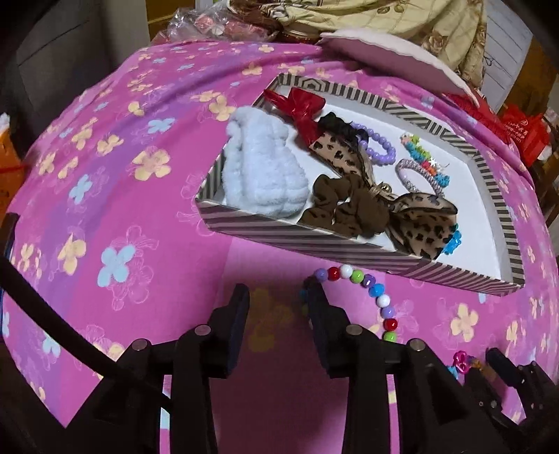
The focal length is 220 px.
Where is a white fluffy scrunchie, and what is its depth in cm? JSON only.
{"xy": [265, 180], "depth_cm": 11.9}
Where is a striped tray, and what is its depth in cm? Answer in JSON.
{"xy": [282, 234], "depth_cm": 13.1}
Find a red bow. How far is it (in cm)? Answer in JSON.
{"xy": [301, 104], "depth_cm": 20.7}
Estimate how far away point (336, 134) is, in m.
0.171
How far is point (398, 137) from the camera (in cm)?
23.5
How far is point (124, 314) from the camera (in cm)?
11.7
